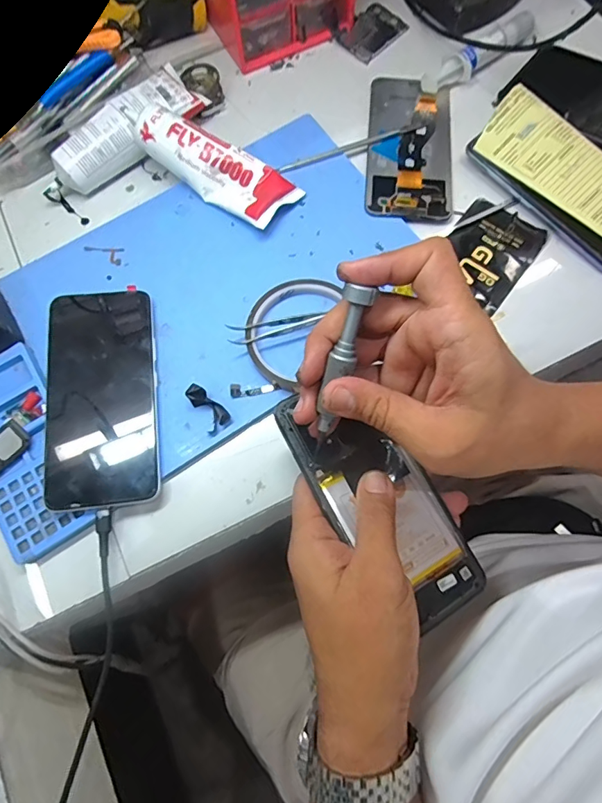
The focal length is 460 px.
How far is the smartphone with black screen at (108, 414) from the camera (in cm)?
34.1
